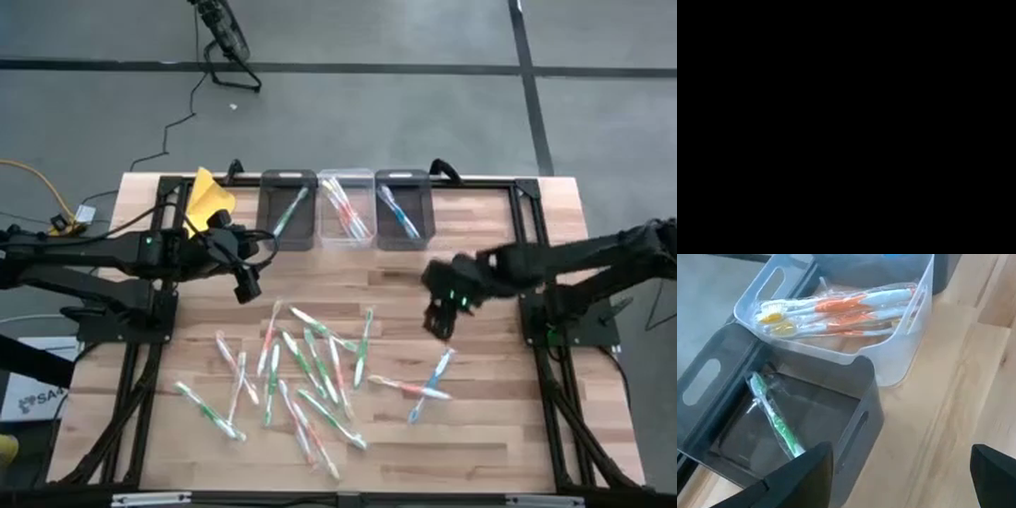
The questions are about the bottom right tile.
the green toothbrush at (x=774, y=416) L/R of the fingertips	Left.
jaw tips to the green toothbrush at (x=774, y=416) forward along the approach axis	21 cm.
